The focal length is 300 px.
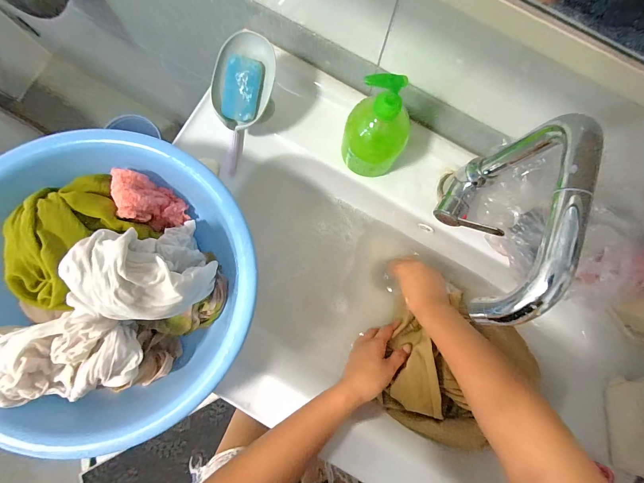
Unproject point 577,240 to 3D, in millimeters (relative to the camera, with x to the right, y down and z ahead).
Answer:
(171, -1, 200)

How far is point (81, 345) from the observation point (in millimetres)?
307

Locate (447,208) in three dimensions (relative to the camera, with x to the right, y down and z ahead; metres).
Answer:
(0.163, -0.043, 0.389)

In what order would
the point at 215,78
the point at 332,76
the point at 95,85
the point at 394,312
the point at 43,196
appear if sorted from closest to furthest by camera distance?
1. the point at 43,196
2. the point at 215,78
3. the point at 332,76
4. the point at 394,312
5. the point at 95,85

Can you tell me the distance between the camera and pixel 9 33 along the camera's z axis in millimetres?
986

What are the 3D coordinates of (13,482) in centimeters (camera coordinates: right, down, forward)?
(-110.2, 85.9, 106.8)

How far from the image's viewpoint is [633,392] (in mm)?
401

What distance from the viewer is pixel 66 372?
316 mm

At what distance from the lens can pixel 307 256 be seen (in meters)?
0.503

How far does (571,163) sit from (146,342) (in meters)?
0.465

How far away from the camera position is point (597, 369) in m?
0.431

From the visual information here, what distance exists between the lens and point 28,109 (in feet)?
3.716

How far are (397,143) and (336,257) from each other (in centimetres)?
21.1

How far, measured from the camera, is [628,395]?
0.404m

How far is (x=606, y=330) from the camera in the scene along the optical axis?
0.428 meters

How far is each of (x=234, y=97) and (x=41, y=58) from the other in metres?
1.218

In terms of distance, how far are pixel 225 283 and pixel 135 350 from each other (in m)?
0.125

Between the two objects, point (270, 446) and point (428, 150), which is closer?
point (270, 446)

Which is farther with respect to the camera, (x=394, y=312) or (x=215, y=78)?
(x=394, y=312)

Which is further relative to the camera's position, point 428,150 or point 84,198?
point 428,150

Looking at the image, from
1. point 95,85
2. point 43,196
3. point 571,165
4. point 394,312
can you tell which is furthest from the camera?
point 95,85

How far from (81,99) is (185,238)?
127.7cm

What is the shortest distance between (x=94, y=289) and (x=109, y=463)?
1.146 m
